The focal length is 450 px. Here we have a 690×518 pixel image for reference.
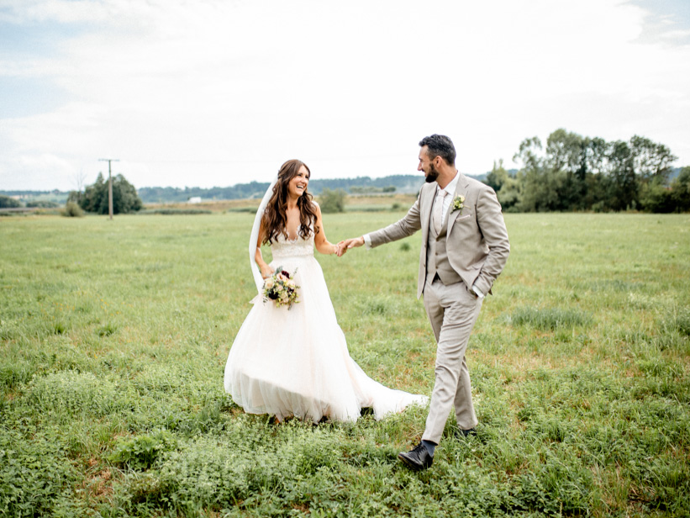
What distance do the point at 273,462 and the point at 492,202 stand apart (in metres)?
3.17

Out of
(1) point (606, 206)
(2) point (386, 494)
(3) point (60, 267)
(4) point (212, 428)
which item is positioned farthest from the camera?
(1) point (606, 206)

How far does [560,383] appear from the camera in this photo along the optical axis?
608cm

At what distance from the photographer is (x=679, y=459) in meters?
4.24

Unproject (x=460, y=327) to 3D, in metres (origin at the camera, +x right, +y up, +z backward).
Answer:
(1.11, -0.66, -4.39)

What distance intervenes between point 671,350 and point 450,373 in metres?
4.90

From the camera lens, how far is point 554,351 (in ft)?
24.0

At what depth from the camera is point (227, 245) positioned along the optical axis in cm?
2450

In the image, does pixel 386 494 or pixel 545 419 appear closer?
pixel 386 494

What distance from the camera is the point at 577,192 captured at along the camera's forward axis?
76004mm

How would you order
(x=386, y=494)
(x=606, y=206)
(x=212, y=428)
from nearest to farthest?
(x=386, y=494) < (x=212, y=428) < (x=606, y=206)

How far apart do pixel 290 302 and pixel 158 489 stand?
2.20 metres

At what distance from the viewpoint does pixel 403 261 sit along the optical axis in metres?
17.5

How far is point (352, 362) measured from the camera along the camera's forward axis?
5726mm

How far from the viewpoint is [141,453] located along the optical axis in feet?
14.4

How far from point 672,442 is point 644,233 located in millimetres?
25924

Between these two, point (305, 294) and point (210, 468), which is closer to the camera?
point (210, 468)

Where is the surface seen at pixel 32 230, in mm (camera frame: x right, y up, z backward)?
(-24770, 2229, -35400)

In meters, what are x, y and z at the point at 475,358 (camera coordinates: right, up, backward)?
(2.04, -1.56, -7.15)

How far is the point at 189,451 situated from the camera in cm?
430

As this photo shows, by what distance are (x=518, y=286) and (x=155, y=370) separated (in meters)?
9.29

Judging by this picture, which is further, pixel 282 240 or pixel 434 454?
pixel 282 240

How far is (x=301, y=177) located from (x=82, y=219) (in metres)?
66.2
